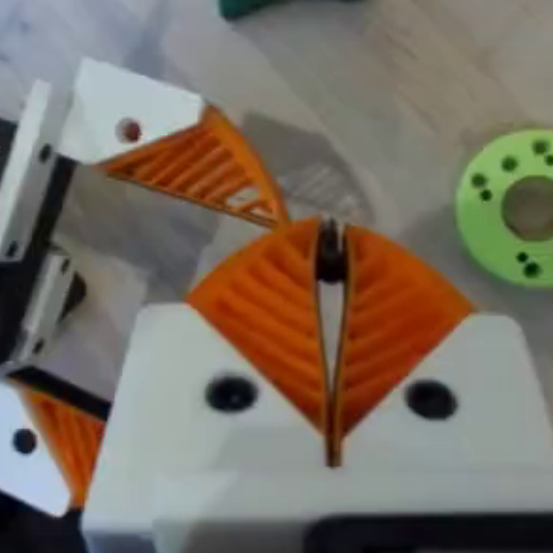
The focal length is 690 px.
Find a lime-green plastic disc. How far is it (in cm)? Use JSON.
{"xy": [552, 262], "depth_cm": 38.1}
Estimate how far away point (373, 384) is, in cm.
12.7
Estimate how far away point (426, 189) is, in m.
0.41
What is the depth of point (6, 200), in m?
0.26
